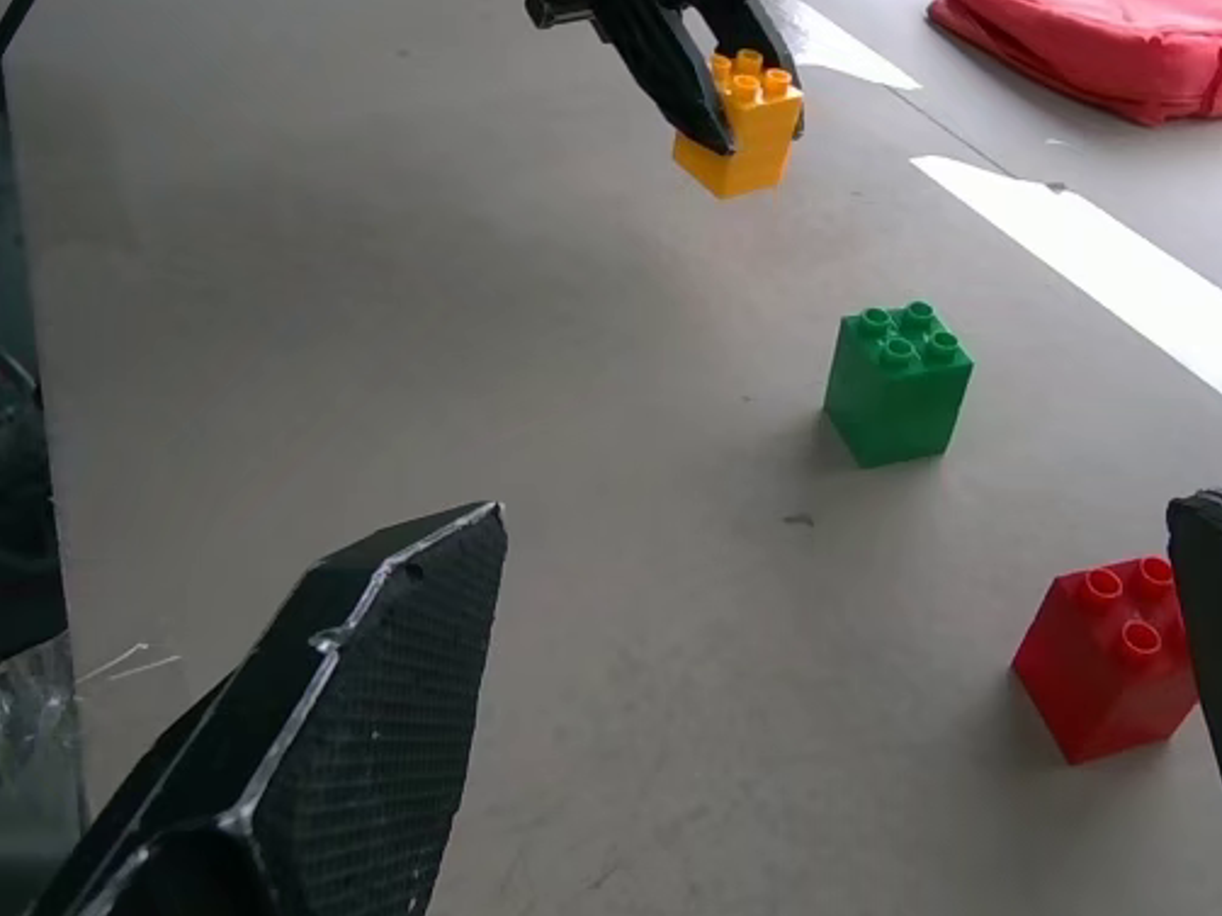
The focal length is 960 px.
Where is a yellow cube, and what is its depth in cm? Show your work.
Location: (737, 122)
Endpoints: (713, 193), (767, 68)
Size in the image = sqrt((767 - 713)**2 + (193 - 68)**2) = 136 px
True size ~ 4.4 cm
Distance = focal length * true size / size in the image = 960 * 4.4 / 136 = 31.1 cm
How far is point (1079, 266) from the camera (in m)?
0.397
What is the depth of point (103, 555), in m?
0.242
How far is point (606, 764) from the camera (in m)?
0.216
